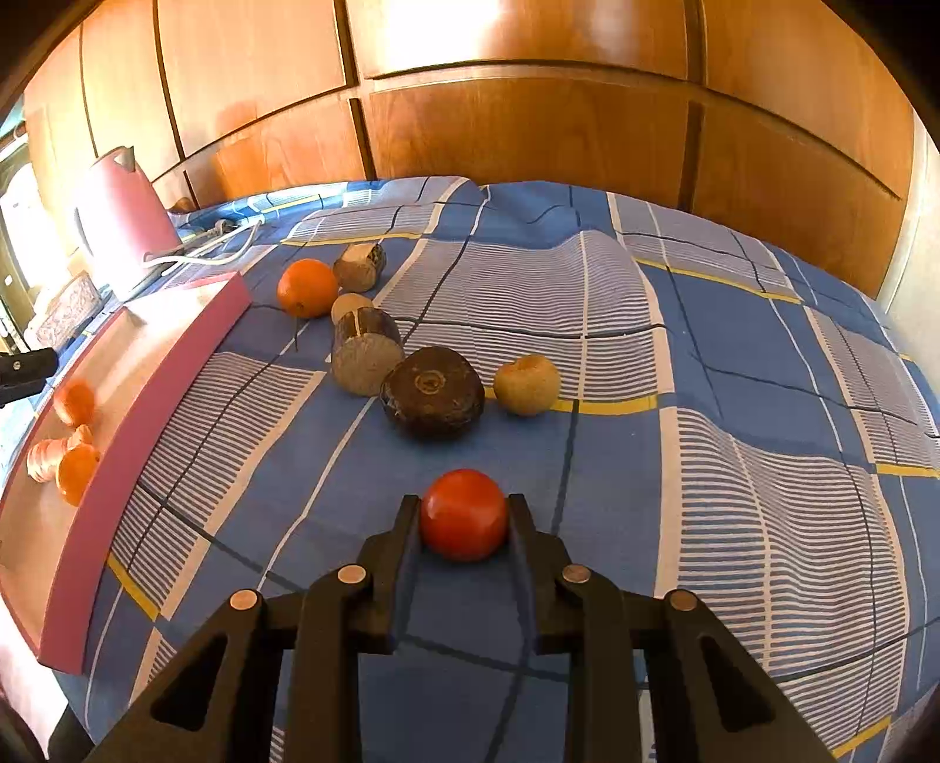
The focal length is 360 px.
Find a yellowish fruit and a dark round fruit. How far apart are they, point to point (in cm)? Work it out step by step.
Yellowish fruit: at (527, 385), depth ≈ 14.0 cm
Dark round fruit: at (433, 391), depth ≈ 13.8 cm
Gap in the image plane ≈ 3.7 cm
Depth gap = 14.0 − 13.8 = 0.2 cm
Total distance = √(gap in the image plane² + depth gap²) = √(3.7² + 0.2²) = 3.7 cm
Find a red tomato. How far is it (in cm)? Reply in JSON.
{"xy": [463, 514], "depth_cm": 10.4}
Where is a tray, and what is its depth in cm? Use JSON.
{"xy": [171, 375], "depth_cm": 16.5}
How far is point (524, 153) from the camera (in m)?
0.326
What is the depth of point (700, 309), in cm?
19.4
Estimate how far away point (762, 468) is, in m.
0.119
